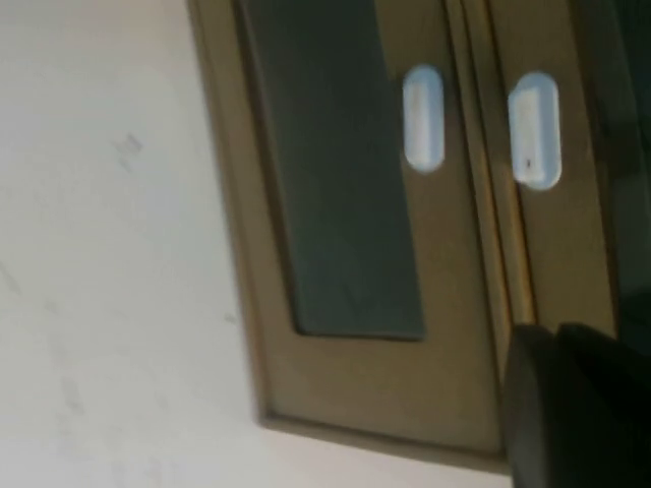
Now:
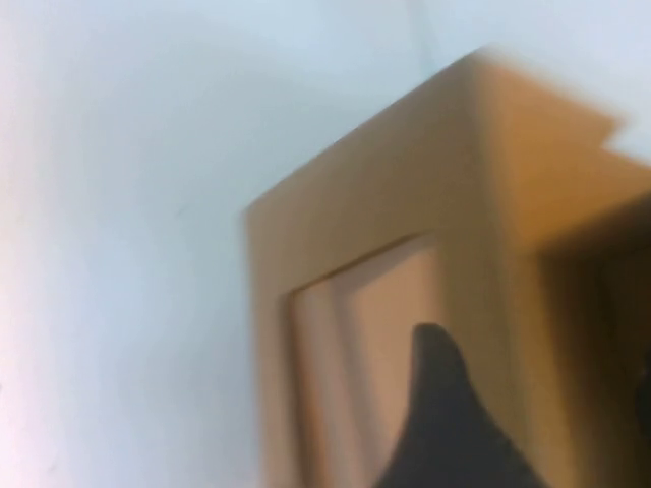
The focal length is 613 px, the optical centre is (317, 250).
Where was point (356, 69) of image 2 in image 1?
out of view
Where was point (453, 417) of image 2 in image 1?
on the gripper
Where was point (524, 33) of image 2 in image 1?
out of view
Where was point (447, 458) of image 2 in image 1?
on the gripper
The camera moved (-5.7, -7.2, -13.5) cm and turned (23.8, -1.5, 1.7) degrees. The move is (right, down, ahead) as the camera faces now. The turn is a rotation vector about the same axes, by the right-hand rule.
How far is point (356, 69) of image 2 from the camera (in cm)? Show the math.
Same point in image 1: out of view, so can't triangulate
Depth by eye: about 64.2 cm
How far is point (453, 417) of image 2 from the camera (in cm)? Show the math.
Same point in image 1: it moves with the camera, so can't triangulate
Depth by eye: about 8.4 cm
